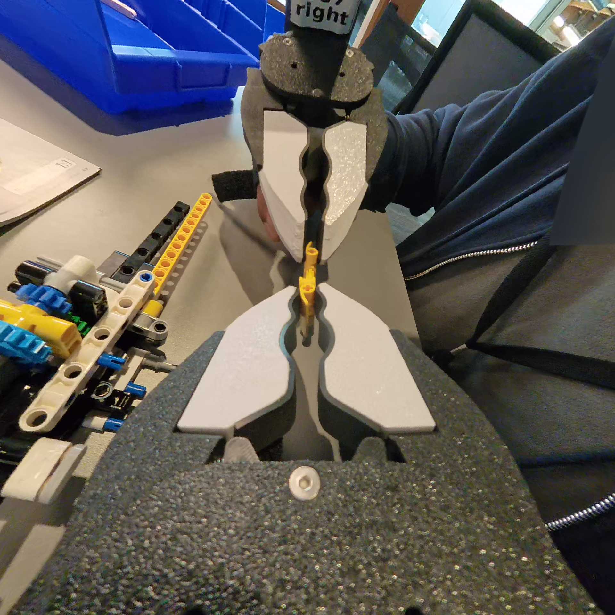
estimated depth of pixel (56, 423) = 3.5 inches
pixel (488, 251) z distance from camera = 9.0 inches
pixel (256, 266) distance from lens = 8.3 inches
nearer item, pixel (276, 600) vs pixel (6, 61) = pixel (276, 600)
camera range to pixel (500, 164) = 9.8 inches
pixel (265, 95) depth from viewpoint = 6.1 inches
